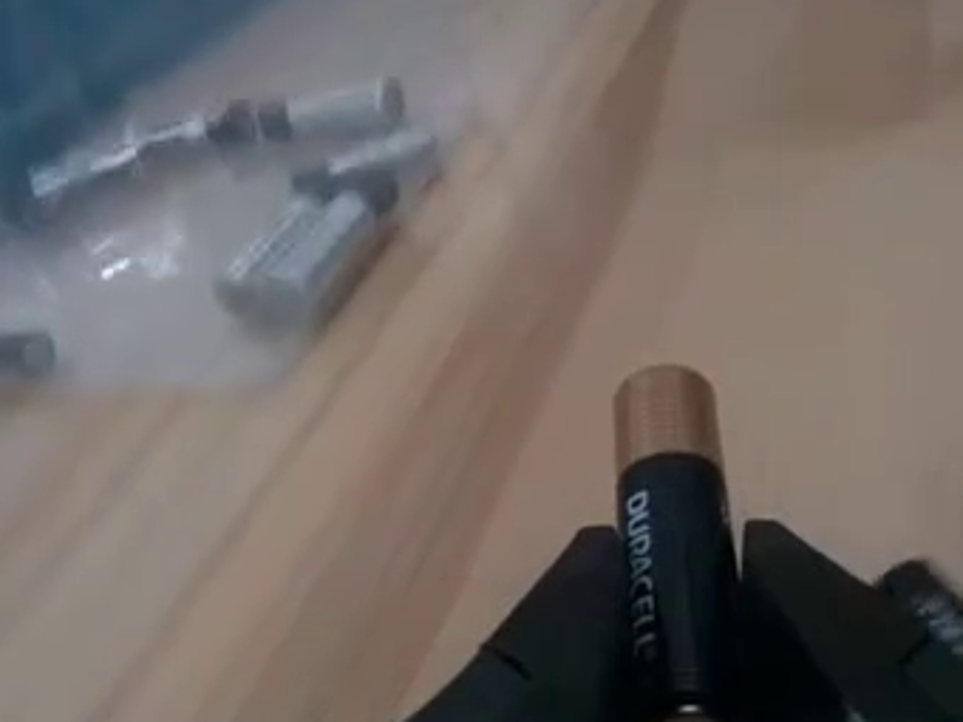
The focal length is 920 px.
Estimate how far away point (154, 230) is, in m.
0.29
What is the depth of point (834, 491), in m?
0.14
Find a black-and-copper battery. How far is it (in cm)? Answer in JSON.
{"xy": [669, 457], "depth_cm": 10.8}
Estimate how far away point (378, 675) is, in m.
0.14
